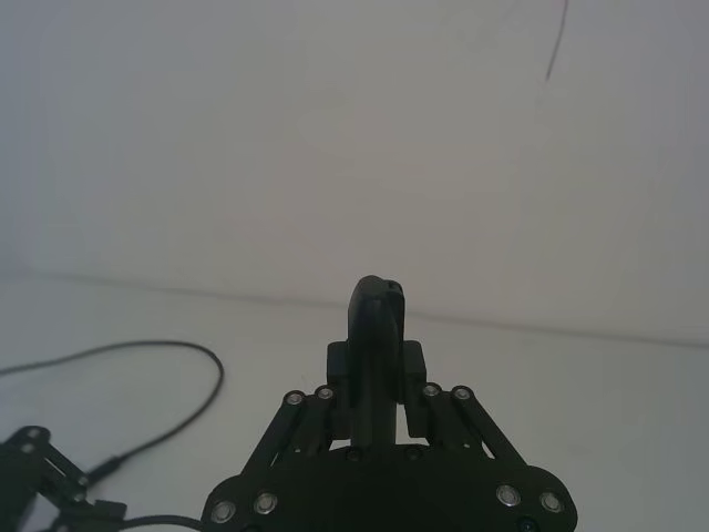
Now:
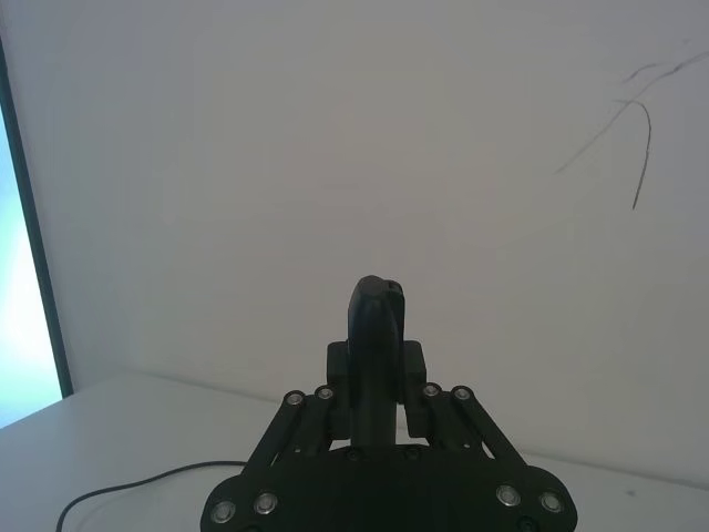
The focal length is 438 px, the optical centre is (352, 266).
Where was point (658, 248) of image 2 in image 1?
[562, 106]
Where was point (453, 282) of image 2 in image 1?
[374, 139]
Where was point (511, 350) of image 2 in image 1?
[425, 209]
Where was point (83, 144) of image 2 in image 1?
out of view
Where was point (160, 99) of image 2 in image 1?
out of view
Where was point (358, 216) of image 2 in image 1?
[278, 66]
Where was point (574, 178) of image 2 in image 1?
[495, 31]
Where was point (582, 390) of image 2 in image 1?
[485, 245]
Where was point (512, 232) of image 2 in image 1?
[433, 86]
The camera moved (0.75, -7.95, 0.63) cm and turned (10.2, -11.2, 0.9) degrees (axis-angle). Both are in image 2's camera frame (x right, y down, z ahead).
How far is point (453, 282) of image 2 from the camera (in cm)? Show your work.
In image 1: (374, 139)
Lens distortion: small
With the camera's turn undone = (374, 139) rotated by (-10.2, 11.2, -0.9) degrees = (458, 217)
Disparity in y = 217 - 282 = -65 px
Pixels from centre = 217 - 266 = -49 px
Depth = (focal length * move down - pixels from centre * move ahead) / disparity = (438 * (-7.95) - (-49) * 0.63) / (-65) = (-3482.1 - (-30.87)) / (-65) = -3451.23 / (-65) = 53.1 cm
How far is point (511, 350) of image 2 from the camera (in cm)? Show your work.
In image 1: (425, 209)
Lens distortion: small
With the camera's turn undone = (425, 209) rotated by (-10.2, 11.2, -0.9) degrees = (516, 285)
Disparity in y = 285 - 350 = -65 px
Pixels from centre = 285 - 266 = 19 px
Depth = (focal length * move down - pixels from centre * move ahead) / disparity = (438 * (-7.95) - 19 * 0.63) / (-65) = (-3482.1 - 11.97) / (-65) = -3494.07 / (-65) = 53.8 cm
